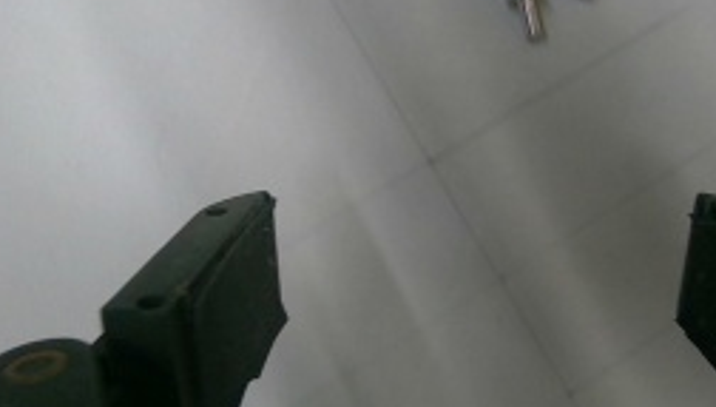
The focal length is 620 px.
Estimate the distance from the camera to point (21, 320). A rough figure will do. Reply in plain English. The image puts point (21, 320) at a depth of 13 cm.
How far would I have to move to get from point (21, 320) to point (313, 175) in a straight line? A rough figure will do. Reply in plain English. A string stretched from point (21, 320) to point (313, 175) would measure 7 cm.
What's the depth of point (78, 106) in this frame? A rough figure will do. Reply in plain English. Relative to the camera, point (78, 106) sits at a depth of 14 cm.
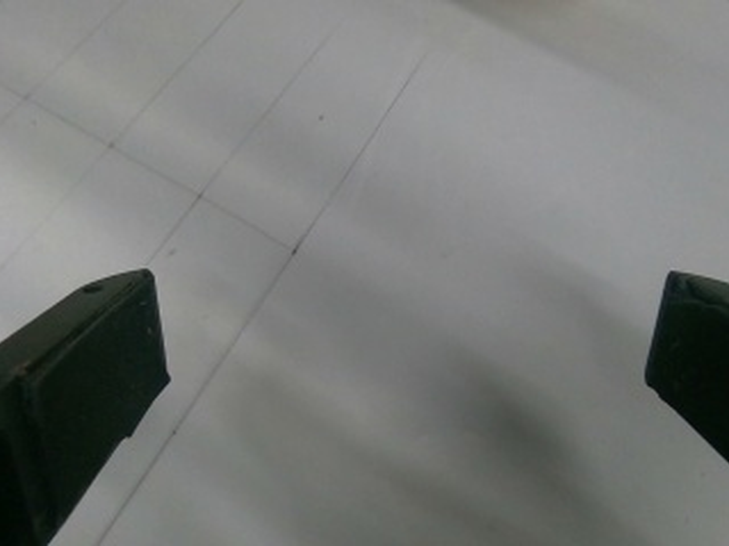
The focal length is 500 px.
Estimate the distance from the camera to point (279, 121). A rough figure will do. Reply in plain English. The image puts point (279, 121) at a depth of 14 cm.
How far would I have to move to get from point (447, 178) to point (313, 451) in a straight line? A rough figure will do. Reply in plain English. A string stretched from point (447, 178) to point (313, 451) would measure 8 cm.
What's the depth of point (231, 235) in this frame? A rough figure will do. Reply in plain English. Relative to the camera, point (231, 235) sits at a depth of 13 cm.
